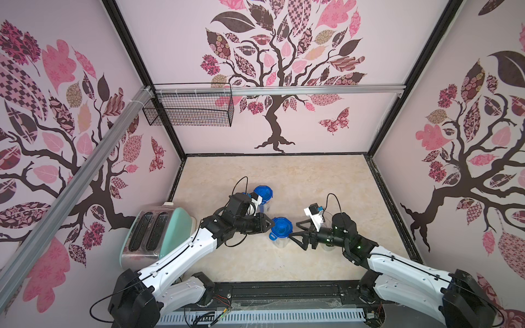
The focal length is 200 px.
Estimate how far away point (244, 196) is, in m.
0.639
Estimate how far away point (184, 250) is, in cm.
48.2
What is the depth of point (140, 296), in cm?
38.7
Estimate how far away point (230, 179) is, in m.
1.118
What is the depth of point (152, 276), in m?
0.423
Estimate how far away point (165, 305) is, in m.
0.479
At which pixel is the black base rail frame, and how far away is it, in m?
(331, 293), 0.768 m
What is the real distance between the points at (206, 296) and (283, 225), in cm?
35.8
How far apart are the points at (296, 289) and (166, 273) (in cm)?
53.8
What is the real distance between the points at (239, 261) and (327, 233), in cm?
39.5
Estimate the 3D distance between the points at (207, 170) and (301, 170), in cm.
55.2
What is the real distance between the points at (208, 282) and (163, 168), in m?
0.670
